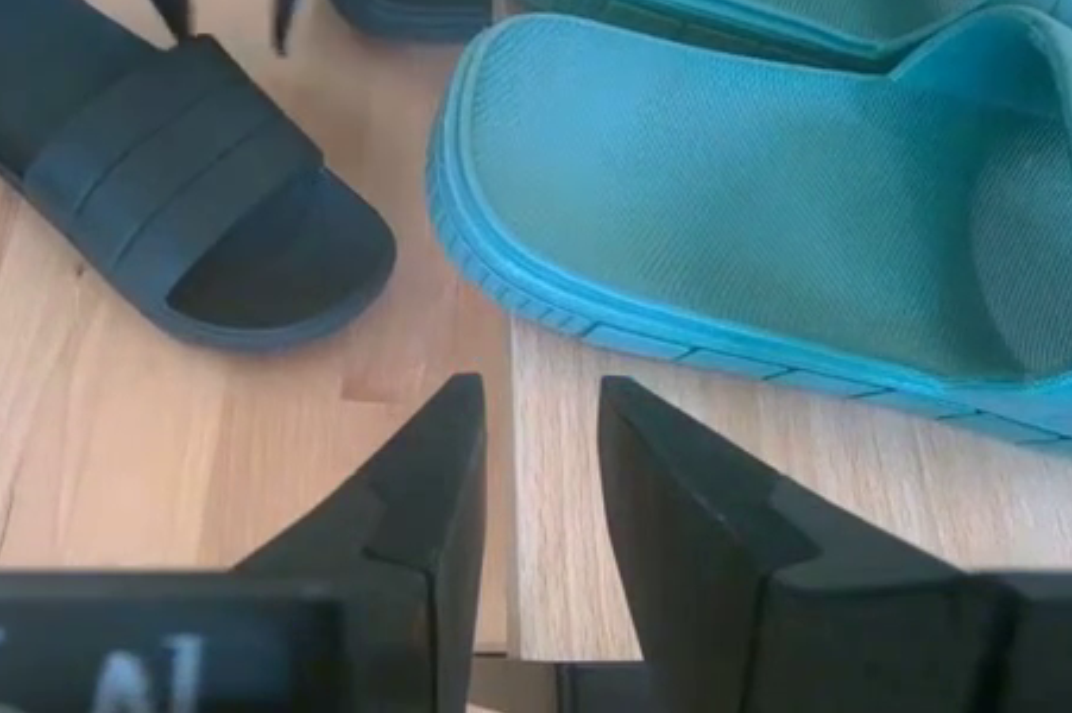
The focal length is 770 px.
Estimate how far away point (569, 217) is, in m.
0.170
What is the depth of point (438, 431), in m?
0.084
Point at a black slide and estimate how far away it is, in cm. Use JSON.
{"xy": [131, 131], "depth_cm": 28.9}
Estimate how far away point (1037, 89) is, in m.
0.192
